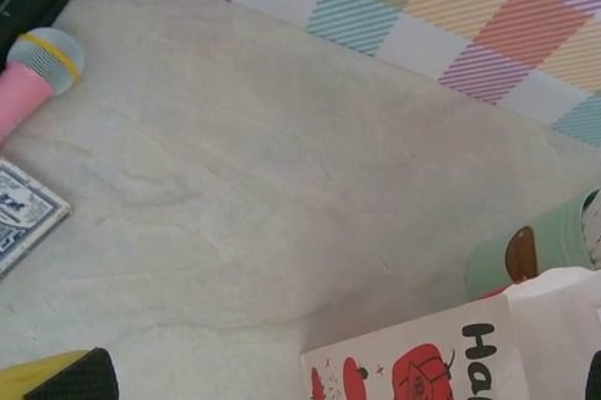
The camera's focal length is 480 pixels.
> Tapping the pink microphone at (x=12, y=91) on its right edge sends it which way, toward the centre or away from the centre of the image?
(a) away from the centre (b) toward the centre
(a) away from the centre
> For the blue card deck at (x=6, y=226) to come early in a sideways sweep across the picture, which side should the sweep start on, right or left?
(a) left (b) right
(a) left
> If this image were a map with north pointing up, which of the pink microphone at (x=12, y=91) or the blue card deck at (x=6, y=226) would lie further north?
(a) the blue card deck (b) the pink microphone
(b) the pink microphone
